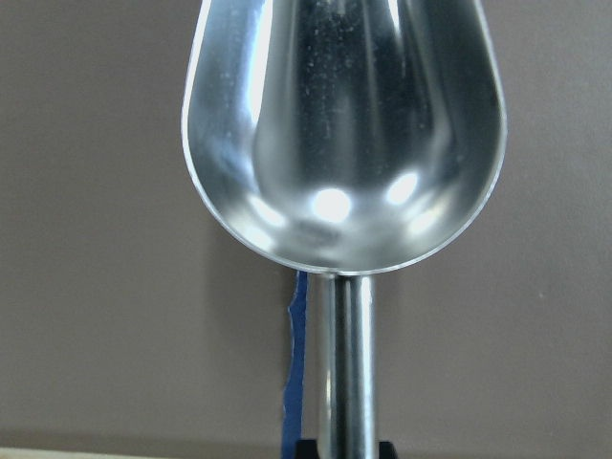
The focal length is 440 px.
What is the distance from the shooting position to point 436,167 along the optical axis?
0.140m

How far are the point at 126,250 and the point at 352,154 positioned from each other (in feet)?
0.475

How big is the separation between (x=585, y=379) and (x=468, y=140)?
160 millimetres

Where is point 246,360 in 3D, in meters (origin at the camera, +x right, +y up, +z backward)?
(-0.032, -0.068, -0.229)

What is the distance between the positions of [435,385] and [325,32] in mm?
175

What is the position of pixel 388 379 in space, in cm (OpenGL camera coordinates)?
(4.2, -7.7, -22.5)

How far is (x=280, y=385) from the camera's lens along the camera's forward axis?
0.228 metres

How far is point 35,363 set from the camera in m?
0.234

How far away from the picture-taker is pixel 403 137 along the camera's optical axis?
0.142 metres

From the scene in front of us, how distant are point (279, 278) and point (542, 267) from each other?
0.132 m

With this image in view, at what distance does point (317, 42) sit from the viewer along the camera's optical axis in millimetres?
146

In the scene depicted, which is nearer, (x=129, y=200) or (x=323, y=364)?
(x=323, y=364)

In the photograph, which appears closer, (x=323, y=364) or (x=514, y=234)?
(x=323, y=364)

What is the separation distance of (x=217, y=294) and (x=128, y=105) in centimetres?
10.7

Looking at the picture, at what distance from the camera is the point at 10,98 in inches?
9.06

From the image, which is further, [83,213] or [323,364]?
[83,213]

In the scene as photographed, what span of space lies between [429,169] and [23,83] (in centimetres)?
21.5

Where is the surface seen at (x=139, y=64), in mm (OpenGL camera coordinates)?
(-86, 84, -227)

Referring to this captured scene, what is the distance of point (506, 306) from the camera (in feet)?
0.729

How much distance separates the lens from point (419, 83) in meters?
0.144

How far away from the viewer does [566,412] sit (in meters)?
0.222
